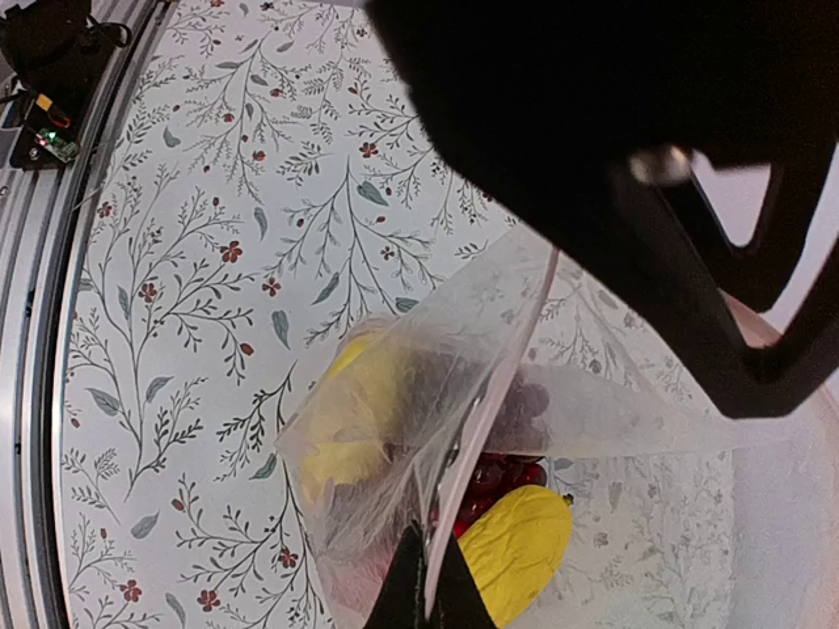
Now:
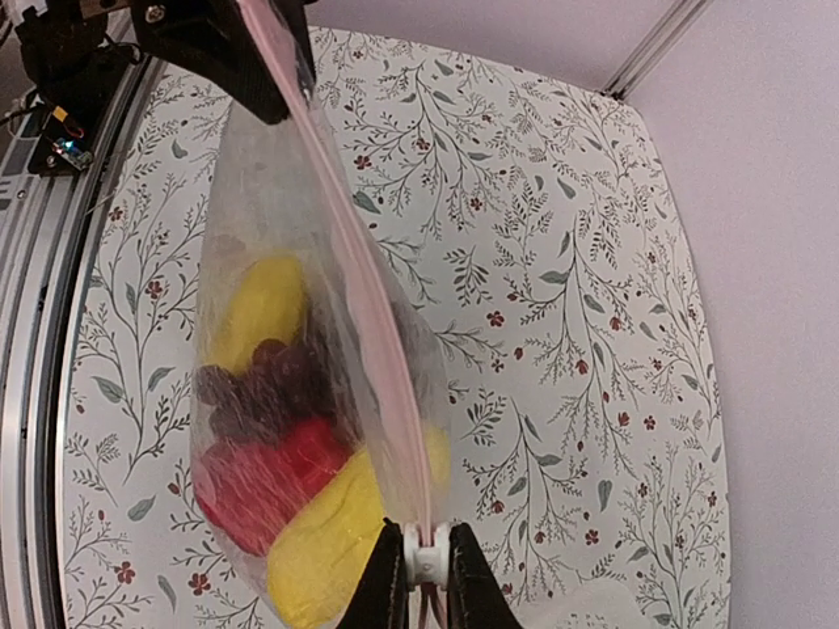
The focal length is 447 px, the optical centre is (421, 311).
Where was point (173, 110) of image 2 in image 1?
[164, 94]
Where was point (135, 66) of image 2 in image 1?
[122, 48]
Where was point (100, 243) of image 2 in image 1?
[88, 242]
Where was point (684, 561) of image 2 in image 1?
[690, 559]
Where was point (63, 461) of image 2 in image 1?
[60, 479]
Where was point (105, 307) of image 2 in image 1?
[96, 312]
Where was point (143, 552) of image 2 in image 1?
[149, 570]
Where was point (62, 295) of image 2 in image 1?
[50, 300]
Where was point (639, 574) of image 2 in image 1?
[646, 574]
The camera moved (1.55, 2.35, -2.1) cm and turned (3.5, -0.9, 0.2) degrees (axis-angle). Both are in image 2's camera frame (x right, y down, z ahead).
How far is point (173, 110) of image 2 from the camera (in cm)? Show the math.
In image 1: (164, 94)
Lens distortion: too large to triangulate
Depth ≈ 39.6 cm
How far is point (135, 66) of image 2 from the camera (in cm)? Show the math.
In image 1: (122, 48)
Lens distortion: too large to triangulate
Depth ≈ 39.8 cm
